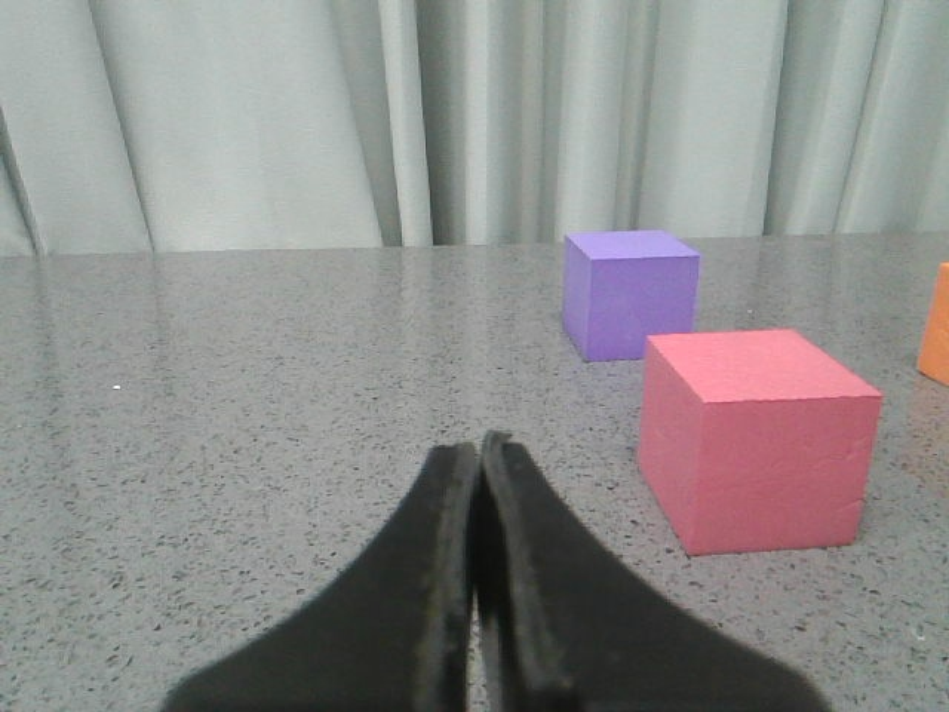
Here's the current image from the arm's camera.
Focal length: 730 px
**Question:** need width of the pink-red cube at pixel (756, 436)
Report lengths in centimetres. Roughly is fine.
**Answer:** 9

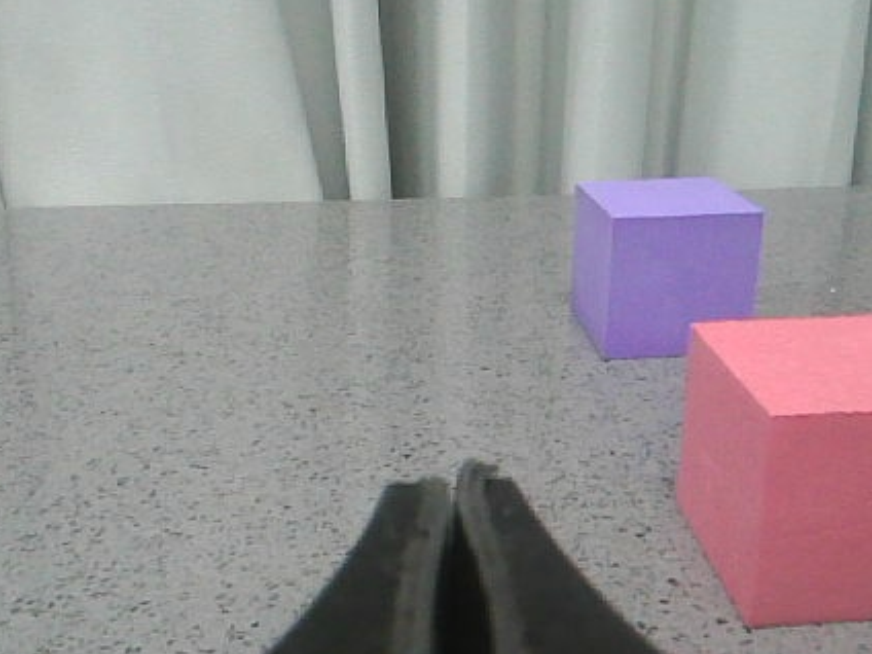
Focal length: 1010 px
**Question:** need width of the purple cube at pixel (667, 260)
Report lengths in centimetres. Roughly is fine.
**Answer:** 8

